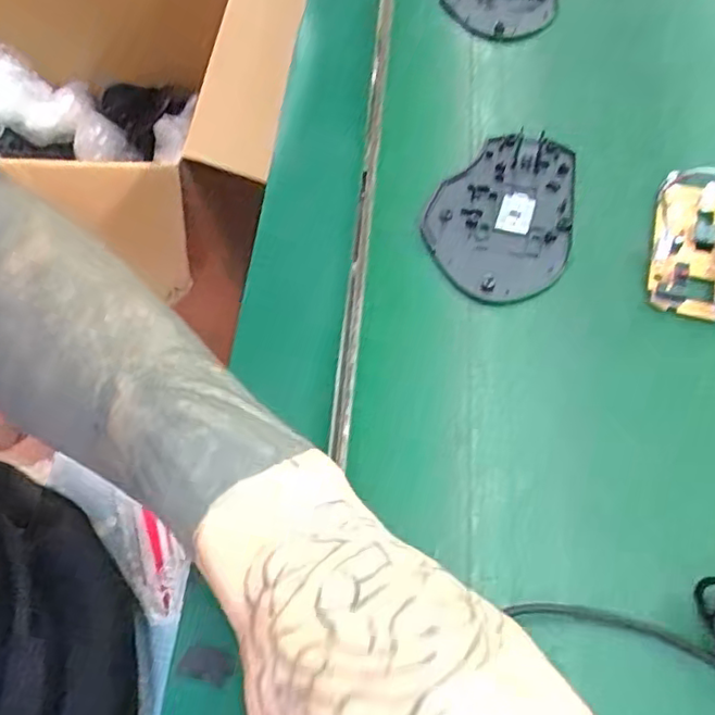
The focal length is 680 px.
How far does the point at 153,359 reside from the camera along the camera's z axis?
242mm

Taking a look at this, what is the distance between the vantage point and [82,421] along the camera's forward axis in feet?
0.788

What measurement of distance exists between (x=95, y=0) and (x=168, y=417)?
932 mm

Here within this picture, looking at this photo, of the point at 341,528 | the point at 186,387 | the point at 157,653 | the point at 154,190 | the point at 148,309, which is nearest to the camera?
the point at 341,528

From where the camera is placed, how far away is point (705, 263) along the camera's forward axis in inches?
12.95

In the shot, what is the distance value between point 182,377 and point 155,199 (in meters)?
0.383

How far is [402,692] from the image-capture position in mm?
163

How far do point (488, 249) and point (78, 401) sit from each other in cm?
20.7

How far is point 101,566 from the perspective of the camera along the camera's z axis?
380 mm

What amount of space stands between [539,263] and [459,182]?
2.67 inches

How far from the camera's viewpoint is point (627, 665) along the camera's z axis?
0.825 ft

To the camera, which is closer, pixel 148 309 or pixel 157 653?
pixel 148 309

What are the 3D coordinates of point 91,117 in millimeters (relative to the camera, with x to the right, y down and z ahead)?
(-371, -335, 953)

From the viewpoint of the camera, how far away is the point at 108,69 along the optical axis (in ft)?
3.342

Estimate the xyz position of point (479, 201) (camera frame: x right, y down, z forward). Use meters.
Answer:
(0.064, -0.081, 0.356)

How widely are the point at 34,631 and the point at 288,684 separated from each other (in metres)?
0.208

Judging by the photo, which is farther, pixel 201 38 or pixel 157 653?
pixel 201 38

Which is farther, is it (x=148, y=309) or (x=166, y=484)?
(x=148, y=309)

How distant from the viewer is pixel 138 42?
3.180 ft

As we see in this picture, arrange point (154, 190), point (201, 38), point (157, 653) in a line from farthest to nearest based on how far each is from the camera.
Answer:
point (201, 38) > point (154, 190) > point (157, 653)

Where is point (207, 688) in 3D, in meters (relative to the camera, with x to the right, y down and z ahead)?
(-0.053, 0.118, 0.242)

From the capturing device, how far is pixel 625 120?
417 millimetres

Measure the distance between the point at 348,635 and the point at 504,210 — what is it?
0.240 meters
